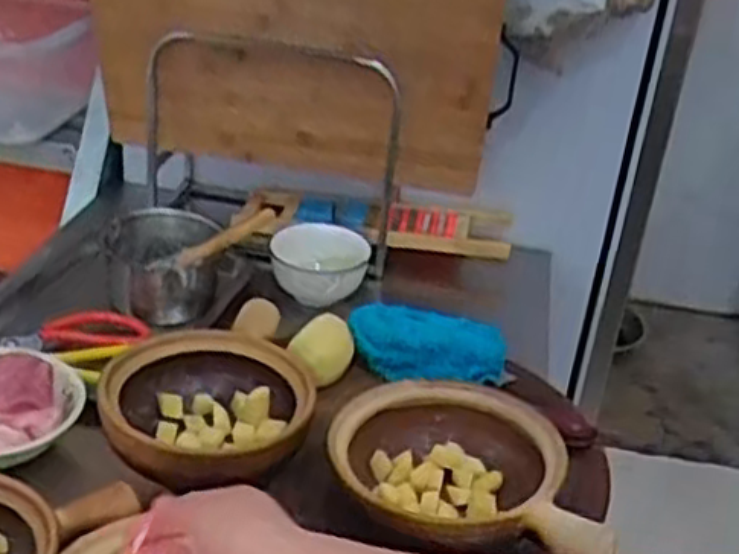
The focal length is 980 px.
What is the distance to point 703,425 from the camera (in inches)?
101.94

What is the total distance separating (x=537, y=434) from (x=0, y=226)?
103.7 cm

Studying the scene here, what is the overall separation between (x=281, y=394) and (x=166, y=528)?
0.234m

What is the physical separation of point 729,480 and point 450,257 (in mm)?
1417

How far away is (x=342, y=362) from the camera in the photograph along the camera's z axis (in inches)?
35.81

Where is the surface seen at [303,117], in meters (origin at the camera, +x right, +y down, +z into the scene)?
(-0.077, -0.186, 1.147)

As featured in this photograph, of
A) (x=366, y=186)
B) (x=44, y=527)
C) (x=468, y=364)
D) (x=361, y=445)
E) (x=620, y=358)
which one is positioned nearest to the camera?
(x=44, y=527)

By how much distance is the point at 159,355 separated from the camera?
846 millimetres

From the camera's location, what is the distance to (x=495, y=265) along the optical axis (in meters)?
1.307

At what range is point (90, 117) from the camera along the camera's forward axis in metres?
1.265

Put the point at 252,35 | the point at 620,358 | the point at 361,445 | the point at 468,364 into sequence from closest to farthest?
the point at 361,445 → the point at 468,364 → the point at 252,35 → the point at 620,358

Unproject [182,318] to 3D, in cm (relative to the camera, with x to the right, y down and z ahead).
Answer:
(-20.5, 4.6, 107.3)

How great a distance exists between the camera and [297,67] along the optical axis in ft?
3.610

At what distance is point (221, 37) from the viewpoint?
110.4cm

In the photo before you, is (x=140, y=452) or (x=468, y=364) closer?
(x=140, y=452)

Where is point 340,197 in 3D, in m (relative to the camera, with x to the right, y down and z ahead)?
(-0.037, -0.103, 1.262)

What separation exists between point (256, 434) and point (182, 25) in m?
0.521

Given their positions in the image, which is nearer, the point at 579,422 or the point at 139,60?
the point at 579,422

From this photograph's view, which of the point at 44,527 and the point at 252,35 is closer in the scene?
the point at 44,527

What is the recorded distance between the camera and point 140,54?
1.100m

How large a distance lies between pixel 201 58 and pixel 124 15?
9.4 cm

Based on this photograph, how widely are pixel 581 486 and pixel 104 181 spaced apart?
778 mm

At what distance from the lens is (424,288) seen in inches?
51.07
